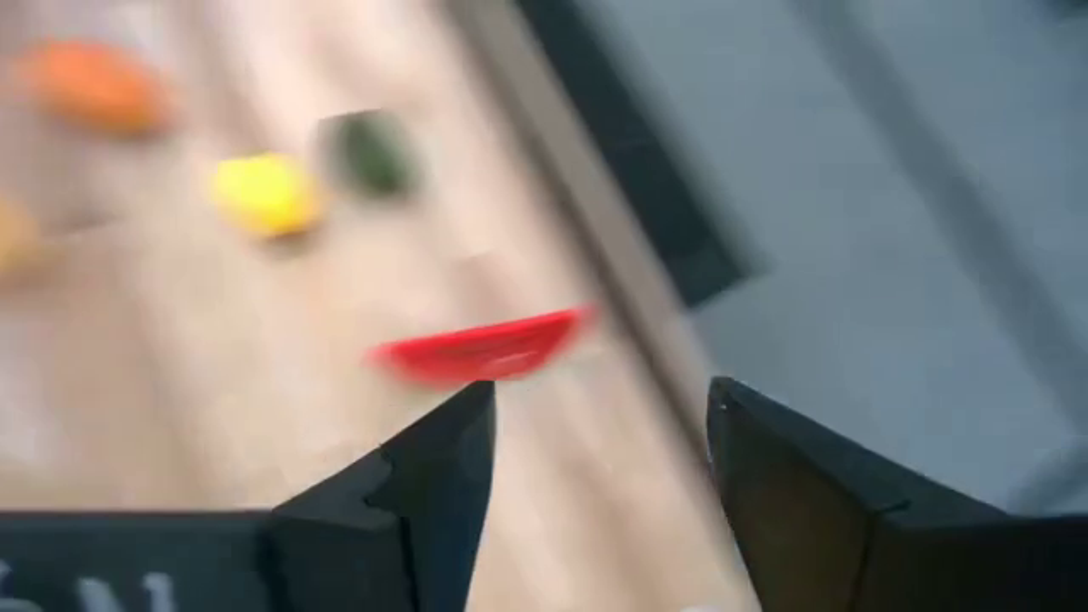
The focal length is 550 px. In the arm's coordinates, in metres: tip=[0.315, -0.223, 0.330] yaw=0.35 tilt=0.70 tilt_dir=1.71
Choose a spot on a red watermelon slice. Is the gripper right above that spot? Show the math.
Red watermelon slice: at (485, 345)
Where the gripper would land: (488, 467)
Gap right in the picture ~ -0.009 m
Gap up in the picture ~ 0.080 m
Picture right, in the arm's axes = (cos(yaw), sin(yaw)) = (cos(0.35), sin(0.35)) = (0.939, 0.343)
Picture up, in the arm's axes = (-sin(yaw), cos(yaw)) = (-0.343, 0.939)
Move = gap right * picture right + gap up * picture up = -0.009 * (0.939, 0.343) + 0.080 * (-0.343, 0.939) = (-0.036, 0.072) m
Goal = tip + move = (0.315, -0.223) + (-0.036, 0.072) = (0.279, -0.151) m
Length of the move = sqrt((-0.036)**2 + 0.072**2) = 0.080 m
Lined up (within 0.02 m)? 0.080 >= 0.02, so no
